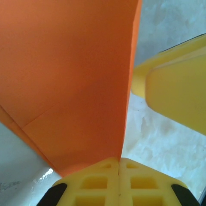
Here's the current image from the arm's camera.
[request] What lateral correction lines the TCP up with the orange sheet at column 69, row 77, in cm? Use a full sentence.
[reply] With respect to the gripper tips, the lateral displacement of the orange sheet at column 69, row 77 is 3.1 cm left.
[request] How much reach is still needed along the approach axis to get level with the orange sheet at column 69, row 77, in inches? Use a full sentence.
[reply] Along the tool axis, the orange sheet at column 69, row 77 sits beyond the tool tip by 1.3 in.
